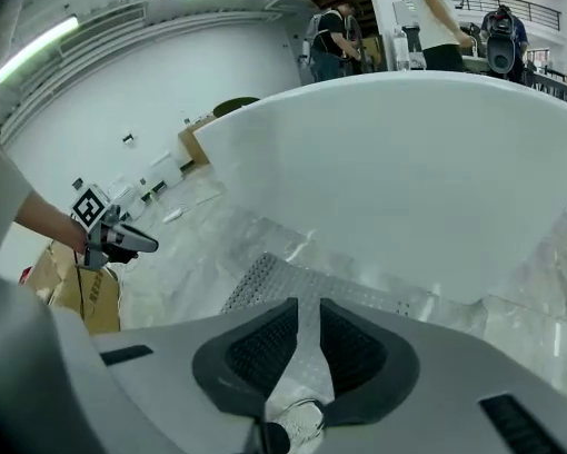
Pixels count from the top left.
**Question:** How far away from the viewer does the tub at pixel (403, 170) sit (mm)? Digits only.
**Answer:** 260

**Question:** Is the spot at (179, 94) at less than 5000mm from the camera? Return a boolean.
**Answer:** True

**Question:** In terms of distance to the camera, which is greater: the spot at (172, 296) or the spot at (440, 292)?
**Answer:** spot at (172, 296)

